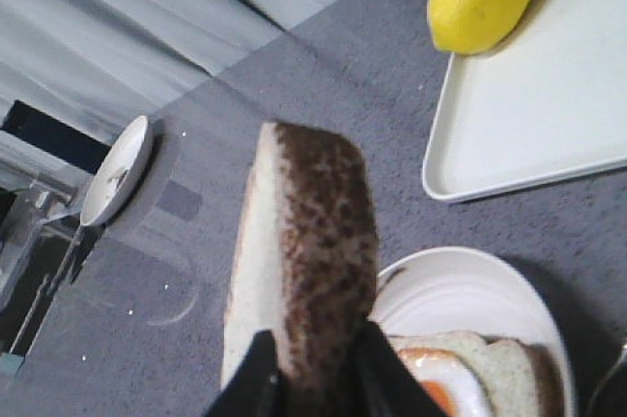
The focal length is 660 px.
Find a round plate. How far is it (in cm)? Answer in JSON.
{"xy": [111, 185], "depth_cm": 114.6}
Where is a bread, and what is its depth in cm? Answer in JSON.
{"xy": [515, 372], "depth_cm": 28.9}
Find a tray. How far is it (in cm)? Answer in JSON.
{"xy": [615, 75], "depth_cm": 36.6}
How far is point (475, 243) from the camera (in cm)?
38.1
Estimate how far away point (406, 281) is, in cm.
38.9
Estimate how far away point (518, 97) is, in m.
0.419
